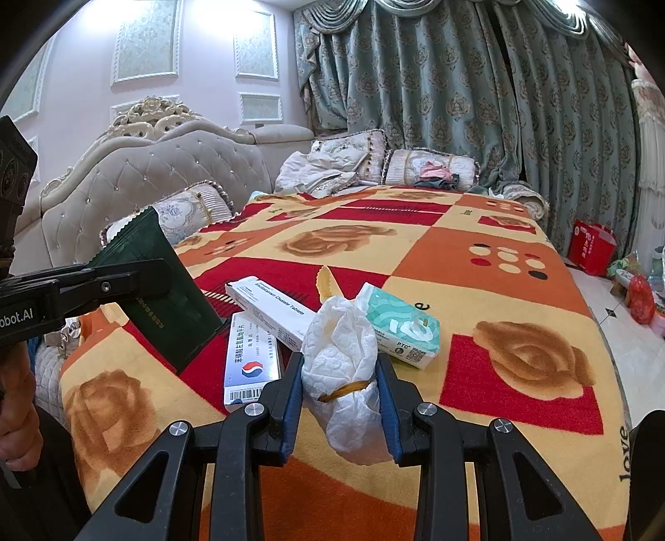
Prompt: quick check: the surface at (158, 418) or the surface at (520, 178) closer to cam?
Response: The surface at (158, 418) sits closer.

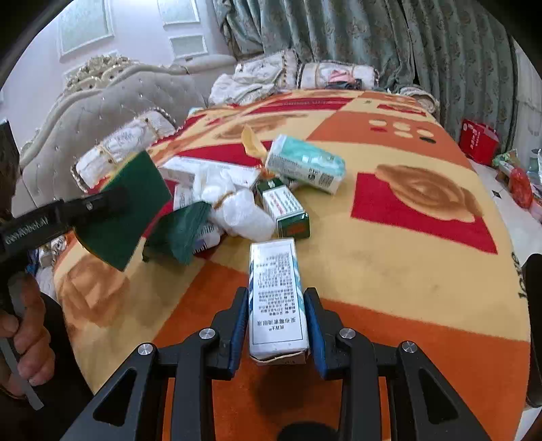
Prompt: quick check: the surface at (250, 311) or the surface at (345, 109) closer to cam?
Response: The surface at (250, 311) sits closer.

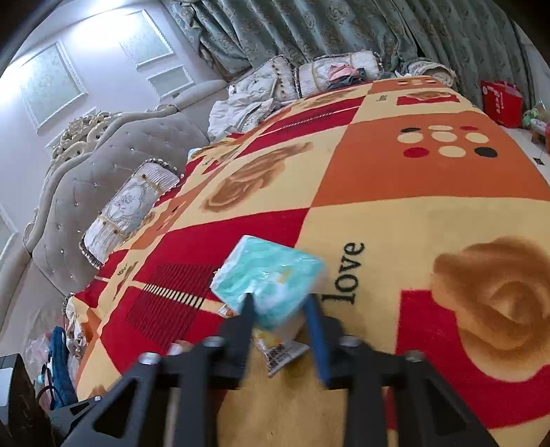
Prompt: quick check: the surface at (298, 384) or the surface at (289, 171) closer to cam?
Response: The surface at (298, 384) sits closer.

